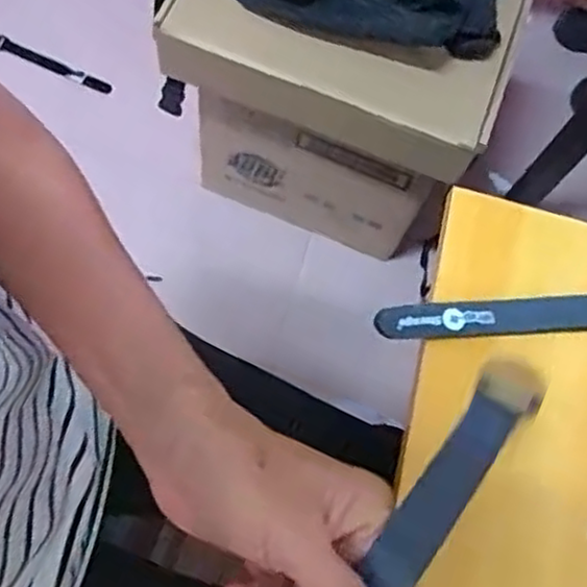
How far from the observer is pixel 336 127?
693 millimetres

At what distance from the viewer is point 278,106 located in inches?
27.36

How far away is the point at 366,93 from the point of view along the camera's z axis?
2.150 feet

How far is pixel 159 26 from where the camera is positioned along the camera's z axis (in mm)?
664

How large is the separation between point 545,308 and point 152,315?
24.9cm

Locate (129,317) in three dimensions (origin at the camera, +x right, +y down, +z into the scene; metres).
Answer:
(-0.070, 0.009, 0.310)

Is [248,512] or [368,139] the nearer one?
[248,512]

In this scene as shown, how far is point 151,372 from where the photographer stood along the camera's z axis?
0.298m

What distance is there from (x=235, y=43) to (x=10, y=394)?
1.453 ft

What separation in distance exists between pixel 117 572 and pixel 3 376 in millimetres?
277

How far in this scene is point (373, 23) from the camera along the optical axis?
664 mm

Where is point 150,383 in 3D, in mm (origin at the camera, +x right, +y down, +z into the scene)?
(-58, 35, 296)

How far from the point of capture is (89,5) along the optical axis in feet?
6.455

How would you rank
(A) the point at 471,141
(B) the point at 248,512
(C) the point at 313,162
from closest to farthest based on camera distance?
(B) the point at 248,512 < (A) the point at 471,141 < (C) the point at 313,162

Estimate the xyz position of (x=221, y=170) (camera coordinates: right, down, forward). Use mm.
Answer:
(-96, -165, 945)

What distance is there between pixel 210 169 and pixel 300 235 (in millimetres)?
164

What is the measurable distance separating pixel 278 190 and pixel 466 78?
322mm

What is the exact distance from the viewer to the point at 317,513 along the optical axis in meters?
0.271

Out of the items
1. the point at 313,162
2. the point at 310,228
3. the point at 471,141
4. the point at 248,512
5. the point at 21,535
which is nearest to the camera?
the point at 248,512

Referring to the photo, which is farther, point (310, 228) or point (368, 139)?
point (310, 228)

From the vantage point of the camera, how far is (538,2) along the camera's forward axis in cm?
117.5

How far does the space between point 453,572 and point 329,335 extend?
2.039 ft

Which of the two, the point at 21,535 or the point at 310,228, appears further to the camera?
the point at 310,228
